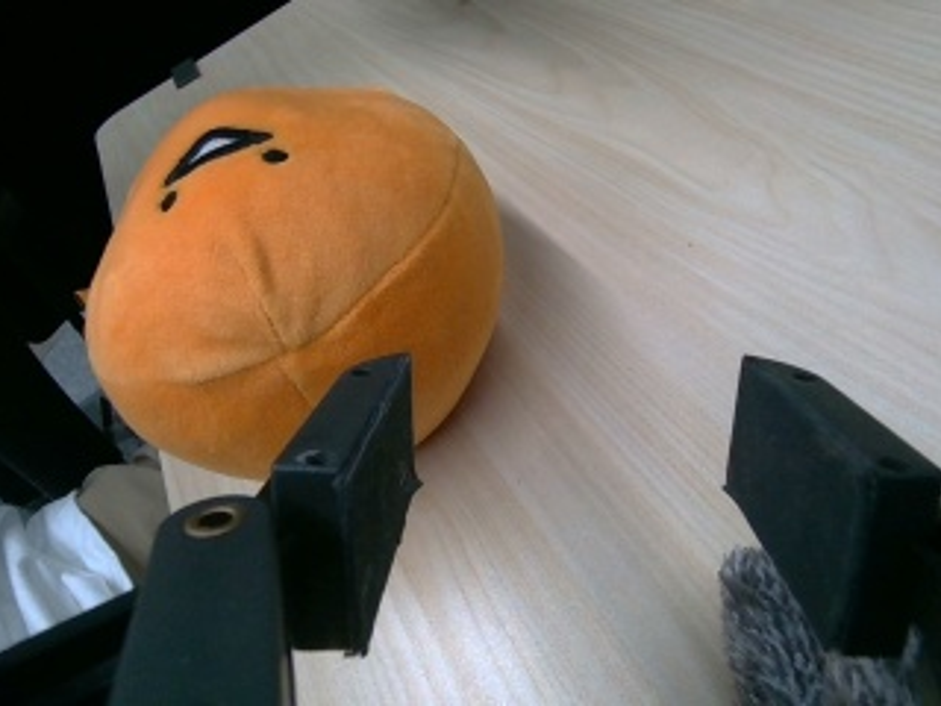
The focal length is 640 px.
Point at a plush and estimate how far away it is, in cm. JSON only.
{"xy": [301, 260], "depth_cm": 14.5}
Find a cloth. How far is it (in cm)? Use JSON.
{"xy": [4, 566], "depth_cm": 32.3}
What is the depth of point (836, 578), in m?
0.073
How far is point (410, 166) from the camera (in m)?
0.163
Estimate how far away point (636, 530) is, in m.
0.169
